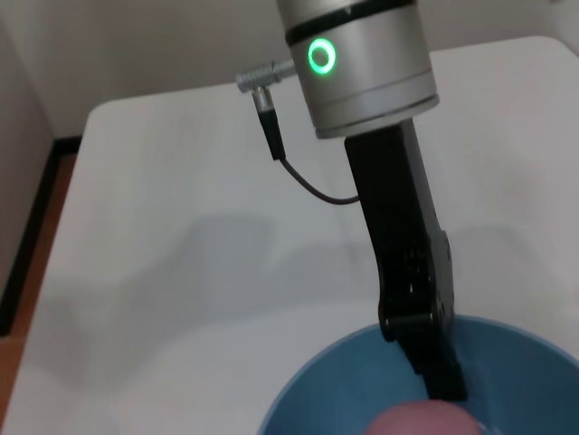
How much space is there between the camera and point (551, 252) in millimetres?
463

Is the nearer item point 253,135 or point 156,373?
point 156,373

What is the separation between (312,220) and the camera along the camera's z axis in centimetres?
52.6

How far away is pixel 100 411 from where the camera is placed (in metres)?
0.422

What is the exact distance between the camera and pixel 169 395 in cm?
42.4

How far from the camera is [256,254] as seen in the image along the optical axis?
50.7cm

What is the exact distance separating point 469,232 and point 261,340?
206 millimetres

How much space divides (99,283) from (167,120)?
0.246 meters

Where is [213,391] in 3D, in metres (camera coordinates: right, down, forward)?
(-0.063, 0.131, 0.420)

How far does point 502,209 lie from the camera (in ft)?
1.645

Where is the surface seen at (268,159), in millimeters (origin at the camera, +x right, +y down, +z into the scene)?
(-30, -64, 594)

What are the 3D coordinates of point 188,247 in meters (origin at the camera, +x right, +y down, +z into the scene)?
(-0.102, 0.028, 0.523)

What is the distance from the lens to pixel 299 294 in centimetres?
46.9

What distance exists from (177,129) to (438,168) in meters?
0.307

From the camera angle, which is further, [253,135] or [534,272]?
[253,135]

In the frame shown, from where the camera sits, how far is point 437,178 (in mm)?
538

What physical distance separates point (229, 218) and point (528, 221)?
27.7 cm

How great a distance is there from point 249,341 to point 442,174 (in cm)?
25.2

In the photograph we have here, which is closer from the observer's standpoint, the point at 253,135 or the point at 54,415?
the point at 54,415

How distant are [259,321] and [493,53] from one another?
0.463 metres

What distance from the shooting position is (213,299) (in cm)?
47.9
